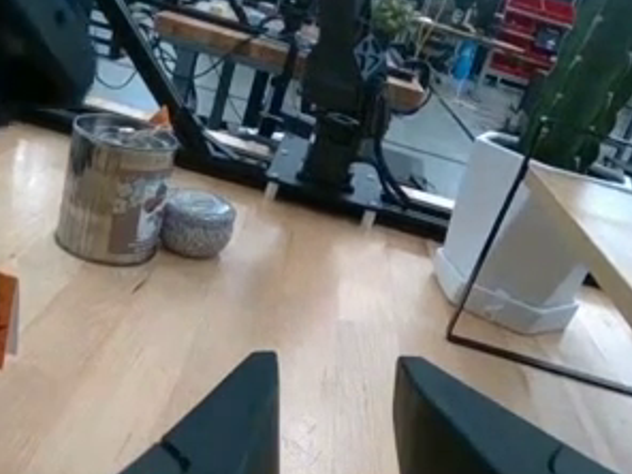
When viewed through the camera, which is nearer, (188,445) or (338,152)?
(188,445)

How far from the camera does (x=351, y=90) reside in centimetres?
69.8

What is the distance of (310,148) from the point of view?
751mm

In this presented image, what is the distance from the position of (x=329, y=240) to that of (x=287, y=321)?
0.190 metres

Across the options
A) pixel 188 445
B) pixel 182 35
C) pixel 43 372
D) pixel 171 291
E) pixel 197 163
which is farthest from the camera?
pixel 182 35

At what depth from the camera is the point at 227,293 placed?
1.652 feet

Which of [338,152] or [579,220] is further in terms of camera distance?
[338,152]

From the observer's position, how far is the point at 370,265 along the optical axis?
0.634 metres

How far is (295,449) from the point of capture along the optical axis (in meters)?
0.362

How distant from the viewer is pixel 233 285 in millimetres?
522

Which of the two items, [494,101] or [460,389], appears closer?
[460,389]

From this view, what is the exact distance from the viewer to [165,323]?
0.440 metres

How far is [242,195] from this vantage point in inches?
28.21

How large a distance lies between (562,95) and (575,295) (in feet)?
0.559

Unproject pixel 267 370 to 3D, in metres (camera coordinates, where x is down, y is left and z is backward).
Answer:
(0.019, 0.007, -0.097)

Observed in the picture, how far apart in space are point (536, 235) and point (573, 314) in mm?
144

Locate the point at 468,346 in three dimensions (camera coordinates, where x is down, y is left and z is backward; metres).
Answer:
(0.085, -0.117, -0.538)

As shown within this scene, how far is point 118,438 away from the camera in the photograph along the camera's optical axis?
328 millimetres

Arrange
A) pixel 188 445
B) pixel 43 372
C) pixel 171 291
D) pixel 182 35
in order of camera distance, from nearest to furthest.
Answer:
pixel 188 445 < pixel 43 372 < pixel 171 291 < pixel 182 35

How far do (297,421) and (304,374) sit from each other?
0.050 metres

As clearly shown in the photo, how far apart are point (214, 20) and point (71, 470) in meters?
1.683

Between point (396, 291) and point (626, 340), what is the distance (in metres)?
0.226

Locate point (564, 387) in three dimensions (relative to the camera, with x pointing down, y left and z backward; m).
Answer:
(0.113, -0.186, -0.524)
